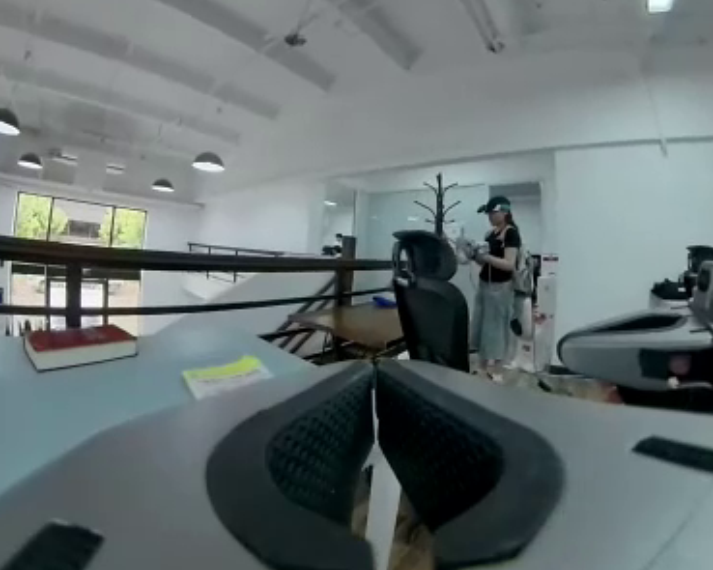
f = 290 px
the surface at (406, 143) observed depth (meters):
3.6
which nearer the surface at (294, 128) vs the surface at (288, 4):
surface at (288, 4)
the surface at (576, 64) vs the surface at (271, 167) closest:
surface at (576, 64)
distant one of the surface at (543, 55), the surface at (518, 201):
surface at (518, 201)
